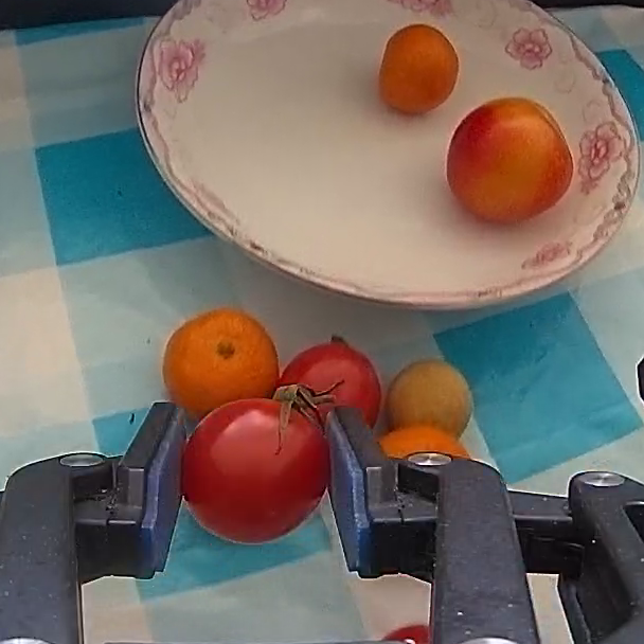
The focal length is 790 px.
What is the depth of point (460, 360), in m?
0.249
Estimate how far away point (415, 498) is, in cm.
10.6
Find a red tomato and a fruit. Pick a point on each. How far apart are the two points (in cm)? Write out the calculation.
Red tomato: at (253, 465), depth ~ 13.8 cm
Fruit: at (506, 160), depth ~ 24.7 cm
Offset in the image plane ~ 10.5 cm
Depth offset = 24.7 - 13.8 = 10.9 cm
Total distance = sqrt(offset in the image plane**2 + depth offset**2) = sqrt(10.5**2 + 10.9**2) = 15.1 cm
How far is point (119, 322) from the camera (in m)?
0.248
